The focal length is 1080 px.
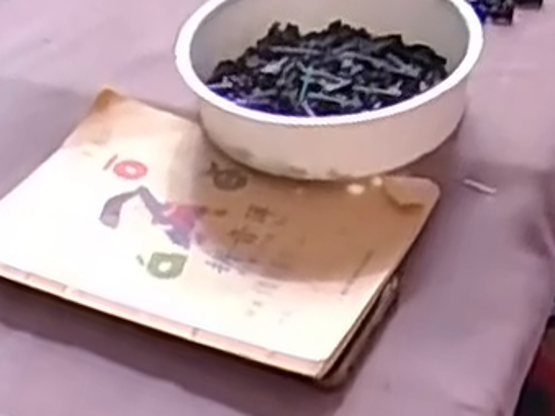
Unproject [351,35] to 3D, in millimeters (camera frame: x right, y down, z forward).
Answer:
(45, -106, 664)

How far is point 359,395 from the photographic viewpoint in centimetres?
47.8

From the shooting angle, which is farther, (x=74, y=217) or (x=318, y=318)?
(x=74, y=217)

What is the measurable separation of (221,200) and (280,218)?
1.48 inches

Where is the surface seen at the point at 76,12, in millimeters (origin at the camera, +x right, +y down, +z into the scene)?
(-134, -130, 718)

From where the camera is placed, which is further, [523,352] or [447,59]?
[447,59]

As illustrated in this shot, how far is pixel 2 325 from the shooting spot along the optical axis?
52.9 centimetres

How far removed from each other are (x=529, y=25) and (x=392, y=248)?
9.05 inches

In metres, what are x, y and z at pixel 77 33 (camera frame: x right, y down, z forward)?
(-0.129, -0.113, 0.698)

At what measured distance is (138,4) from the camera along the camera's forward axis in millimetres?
748

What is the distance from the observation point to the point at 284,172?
57.7 centimetres

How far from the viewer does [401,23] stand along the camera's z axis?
26.23 inches

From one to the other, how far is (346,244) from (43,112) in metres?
0.22

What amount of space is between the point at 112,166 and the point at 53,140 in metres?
0.06

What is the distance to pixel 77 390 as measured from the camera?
1.615 ft

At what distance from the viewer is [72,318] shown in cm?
52.2

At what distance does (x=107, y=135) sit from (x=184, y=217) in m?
0.08

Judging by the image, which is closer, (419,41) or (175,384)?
(175,384)

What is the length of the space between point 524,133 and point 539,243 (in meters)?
0.07

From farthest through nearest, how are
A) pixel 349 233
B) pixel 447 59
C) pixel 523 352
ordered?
pixel 447 59
pixel 349 233
pixel 523 352

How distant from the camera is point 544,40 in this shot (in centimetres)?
66.7

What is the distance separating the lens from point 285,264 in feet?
1.75

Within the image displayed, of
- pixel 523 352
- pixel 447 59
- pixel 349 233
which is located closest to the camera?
pixel 523 352
